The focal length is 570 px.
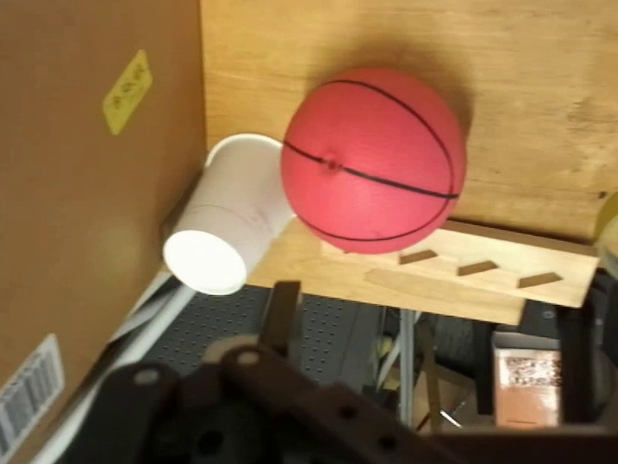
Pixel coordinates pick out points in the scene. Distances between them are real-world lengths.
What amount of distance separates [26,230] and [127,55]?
4.32 inches

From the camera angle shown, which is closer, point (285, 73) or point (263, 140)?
point (285, 73)

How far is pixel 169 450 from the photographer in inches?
4.46

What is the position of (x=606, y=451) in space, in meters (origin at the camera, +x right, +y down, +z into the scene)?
(0.048, 0.035, 0.089)

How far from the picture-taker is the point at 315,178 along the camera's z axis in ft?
1.150

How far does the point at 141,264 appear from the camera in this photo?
16.10 inches

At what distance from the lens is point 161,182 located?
40.5cm

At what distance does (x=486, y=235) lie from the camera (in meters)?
0.430

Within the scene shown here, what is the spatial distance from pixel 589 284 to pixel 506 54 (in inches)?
7.86

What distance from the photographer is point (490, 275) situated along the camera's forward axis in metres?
0.447

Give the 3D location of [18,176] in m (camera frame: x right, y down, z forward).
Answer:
(-0.125, -0.024, 0.256)

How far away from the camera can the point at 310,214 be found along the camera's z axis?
0.370 m

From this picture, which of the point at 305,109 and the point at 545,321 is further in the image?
the point at 545,321

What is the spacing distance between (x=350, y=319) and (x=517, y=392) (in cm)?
39.7

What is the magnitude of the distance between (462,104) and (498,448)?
0.330 metres

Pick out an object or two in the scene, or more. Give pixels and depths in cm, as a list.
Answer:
- white cup (228, 212): 40.0 cm
- slotted wooden board (501, 262): 43.7 cm

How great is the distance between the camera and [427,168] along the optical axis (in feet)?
1.107

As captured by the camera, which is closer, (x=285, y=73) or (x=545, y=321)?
(x=285, y=73)
